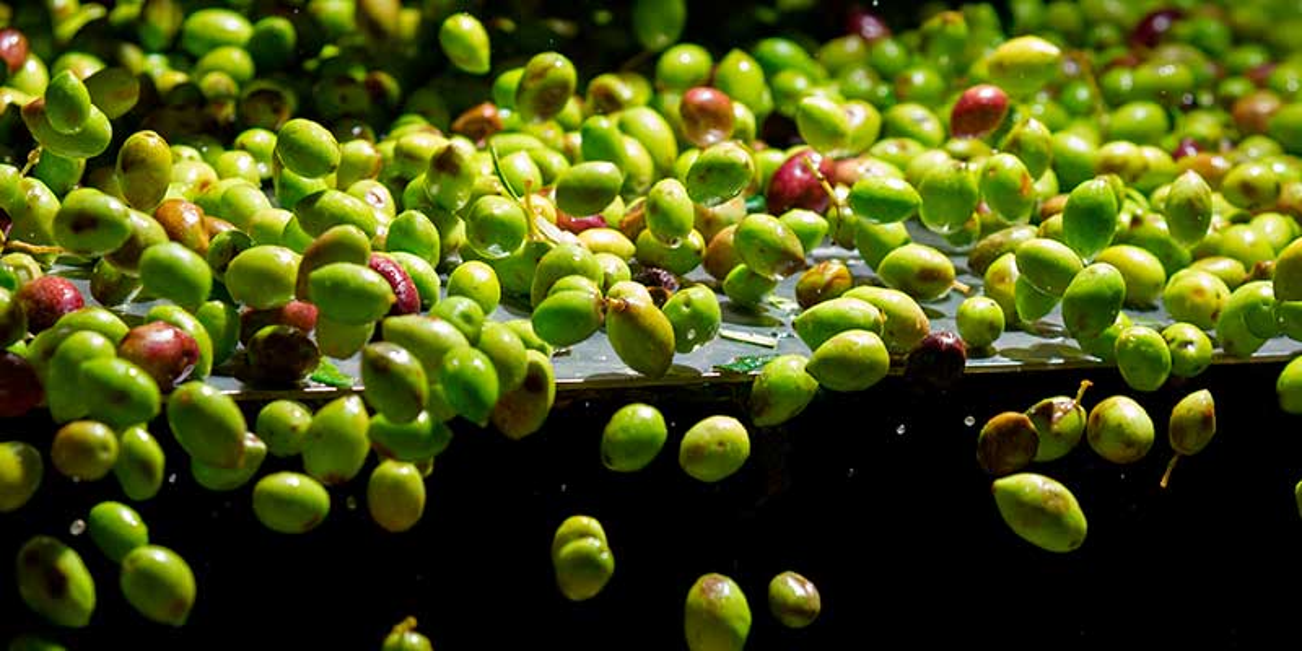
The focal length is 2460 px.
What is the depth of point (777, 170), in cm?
85.1
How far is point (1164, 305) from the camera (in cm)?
79.1
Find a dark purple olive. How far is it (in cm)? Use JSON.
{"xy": [160, 352], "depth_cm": 63.8}
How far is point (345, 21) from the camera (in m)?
0.944
